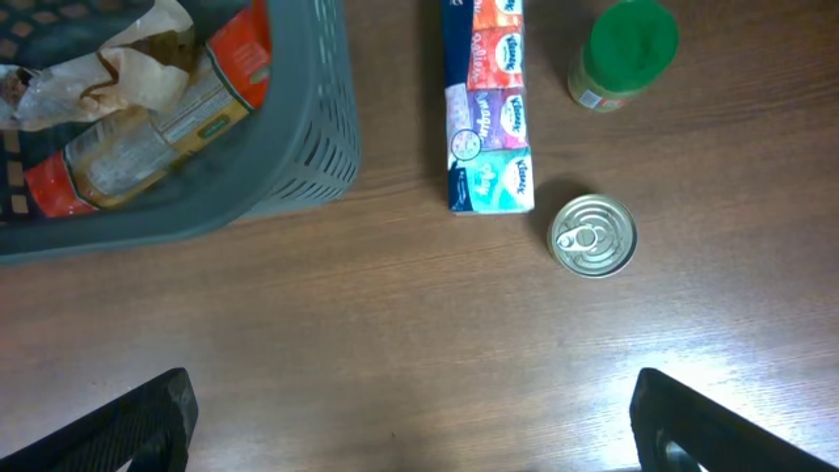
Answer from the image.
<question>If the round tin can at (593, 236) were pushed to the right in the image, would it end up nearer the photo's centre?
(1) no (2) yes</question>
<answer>1</answer>
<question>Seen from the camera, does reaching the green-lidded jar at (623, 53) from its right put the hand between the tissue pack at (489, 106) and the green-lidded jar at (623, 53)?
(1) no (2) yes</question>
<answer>1</answer>
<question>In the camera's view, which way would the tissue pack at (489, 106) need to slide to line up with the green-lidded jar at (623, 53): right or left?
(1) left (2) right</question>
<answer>2</answer>
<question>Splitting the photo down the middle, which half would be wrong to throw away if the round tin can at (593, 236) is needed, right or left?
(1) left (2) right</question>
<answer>2</answer>
